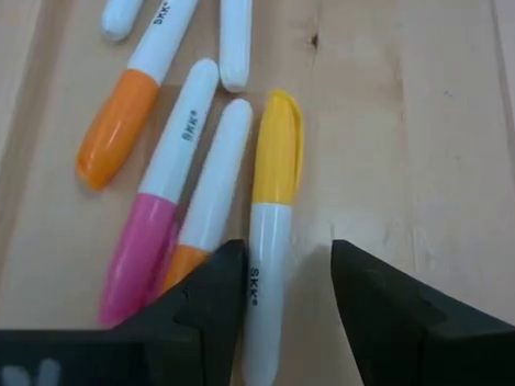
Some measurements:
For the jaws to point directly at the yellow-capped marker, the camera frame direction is up.
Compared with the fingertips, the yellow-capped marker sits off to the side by 0.6 centimetres to the left.
